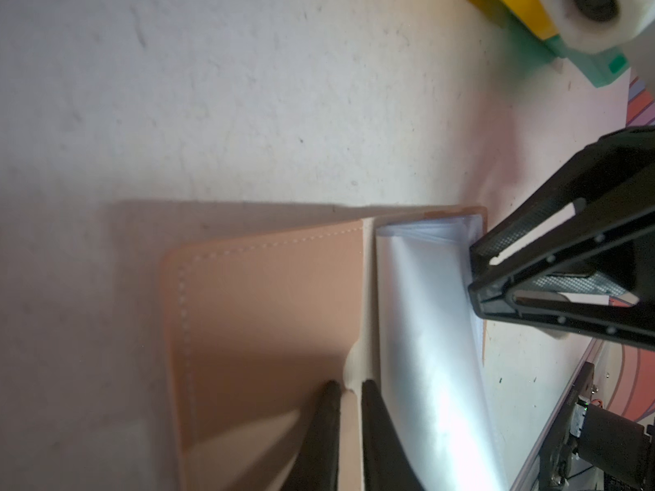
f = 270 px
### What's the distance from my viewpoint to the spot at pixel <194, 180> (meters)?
0.066 meters or so.

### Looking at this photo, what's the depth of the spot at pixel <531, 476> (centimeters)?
Maybe 26.3 centimeters.

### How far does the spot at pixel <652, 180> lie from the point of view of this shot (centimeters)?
I'd estimate 8.7 centimeters.

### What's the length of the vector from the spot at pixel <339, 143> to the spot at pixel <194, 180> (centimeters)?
4.3 centimeters

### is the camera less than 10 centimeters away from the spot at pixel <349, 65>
yes

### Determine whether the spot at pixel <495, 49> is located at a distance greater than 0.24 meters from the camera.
no

